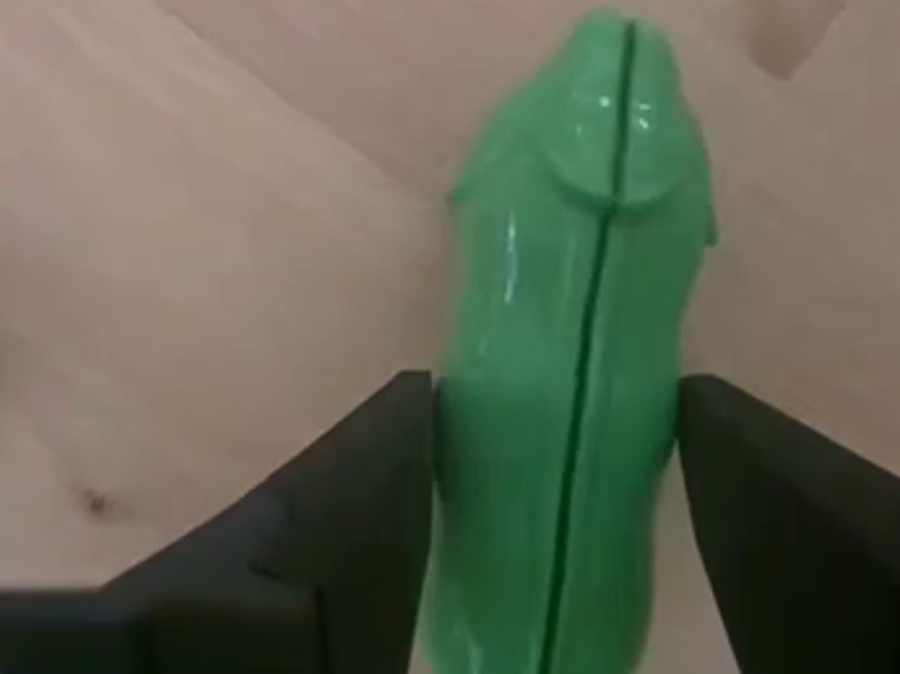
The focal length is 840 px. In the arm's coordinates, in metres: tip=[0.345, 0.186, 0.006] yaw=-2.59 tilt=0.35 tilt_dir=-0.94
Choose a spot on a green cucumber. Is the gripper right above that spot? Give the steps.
Green cucumber: pixel (570, 316)
Going straight down, the gripper lands at: (572, 398)
Error right in the picture ≈ -0.001 m
Error up in the picture ≈ 0.012 m
Picture right, in the arm's axes = (cos(yaw), sin(yaw)) = (cos(-2.59), sin(-2.59)) = (-0.852, -0.524)
Picture up, in the arm's axes = (-sin(yaw), cos(yaw)) = (0.524, -0.852)
Move = error right × picture right + error up × picture up = -0.001 × (-0.852, -0.524) + 0.012 × (0.524, -0.852) = (0.007, -0.010) m
New position = tip + move = (0.345, 0.186) + (0.007, -0.010) = (0.352, 0.176) m
Distance to move = √(0.007² + (-0.010)²) = 0.012 m
Lined up (within 0.02 m)? 0.012 < 0.02, so yes
